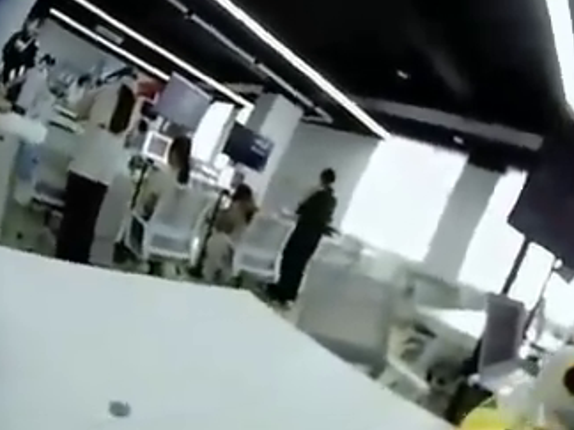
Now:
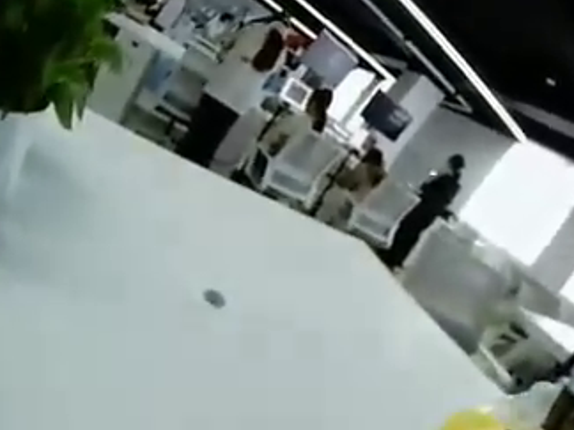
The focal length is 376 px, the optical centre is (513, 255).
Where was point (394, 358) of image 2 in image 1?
[301, 408]
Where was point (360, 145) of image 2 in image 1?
[229, 184]
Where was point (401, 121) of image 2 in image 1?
[263, 149]
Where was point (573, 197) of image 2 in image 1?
[447, 182]
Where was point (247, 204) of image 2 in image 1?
[127, 289]
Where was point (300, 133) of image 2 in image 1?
[168, 189]
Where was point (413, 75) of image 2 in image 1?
[269, 96]
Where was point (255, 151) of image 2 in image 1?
[131, 218]
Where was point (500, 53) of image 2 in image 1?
[349, 57]
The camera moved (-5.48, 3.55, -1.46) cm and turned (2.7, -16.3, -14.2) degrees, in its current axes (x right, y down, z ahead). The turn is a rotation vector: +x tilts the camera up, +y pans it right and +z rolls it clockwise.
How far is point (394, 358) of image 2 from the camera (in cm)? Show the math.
Same point in image 1: (301, 408)
Lens distortion: too large to triangulate
Estimated depth ≈ 70.7 cm
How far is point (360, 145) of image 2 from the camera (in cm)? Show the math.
Same point in image 1: (229, 184)
Lens distortion: too large to triangulate
Estimated depth ≈ 340.3 cm
